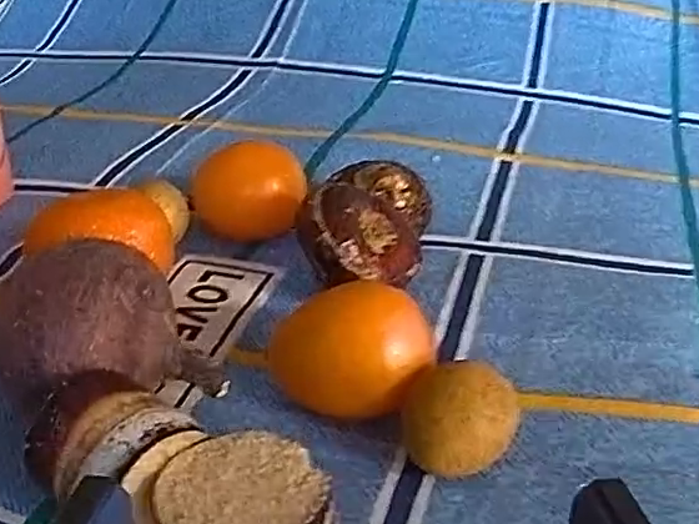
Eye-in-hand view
### Would panning the wrist camera slightly left bring the small yellow-green fruit at pixel 459,411 nearer the image centre?
1) yes
2) no
2)

### Hit the small yellow-green fruit at pixel 459,411 sideways toward the farthest side edge of the frame. Which way is that, right or left?
1) left
2) right
1)

